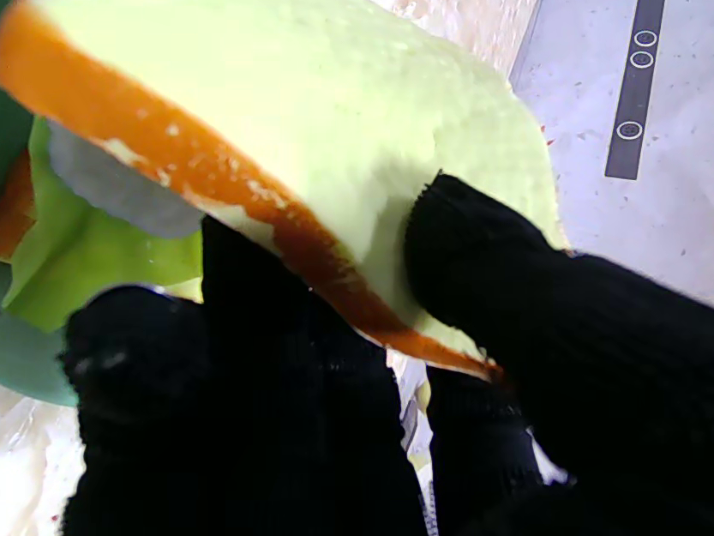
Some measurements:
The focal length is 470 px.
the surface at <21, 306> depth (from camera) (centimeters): 13.6
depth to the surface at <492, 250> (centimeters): 7.5
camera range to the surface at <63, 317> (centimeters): 14.1
